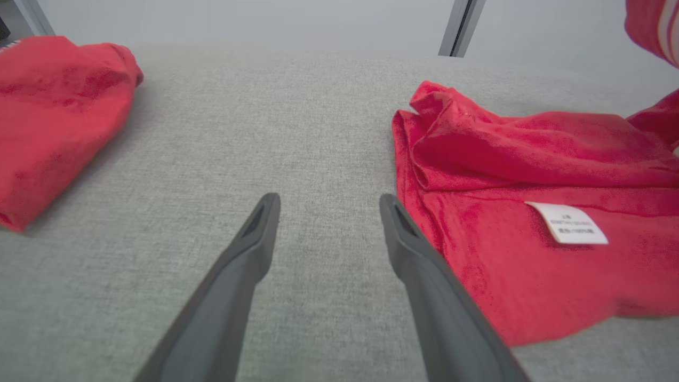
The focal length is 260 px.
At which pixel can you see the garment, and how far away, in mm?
(531, 212), 139 mm

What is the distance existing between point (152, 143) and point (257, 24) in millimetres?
545

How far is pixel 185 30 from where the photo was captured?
60.5 centimetres

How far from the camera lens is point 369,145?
0.183 meters

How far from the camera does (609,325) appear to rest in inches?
4.55

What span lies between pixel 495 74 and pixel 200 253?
33.0 centimetres

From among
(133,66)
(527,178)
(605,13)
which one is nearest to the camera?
(527,178)

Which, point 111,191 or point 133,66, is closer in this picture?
point 111,191

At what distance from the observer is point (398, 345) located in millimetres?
108

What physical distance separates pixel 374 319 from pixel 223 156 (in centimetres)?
13.4

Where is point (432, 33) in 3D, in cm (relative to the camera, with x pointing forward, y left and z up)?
(58.3, -21.5, 36.3)

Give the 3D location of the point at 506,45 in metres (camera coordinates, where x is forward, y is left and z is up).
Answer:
(0.597, -0.398, 0.346)

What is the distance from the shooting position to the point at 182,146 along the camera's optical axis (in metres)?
0.176

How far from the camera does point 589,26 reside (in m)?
0.545

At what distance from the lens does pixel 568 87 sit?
267 millimetres

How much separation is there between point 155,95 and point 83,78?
0.245ft

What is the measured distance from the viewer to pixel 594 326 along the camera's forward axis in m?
0.116

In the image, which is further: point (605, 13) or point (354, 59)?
point (605, 13)
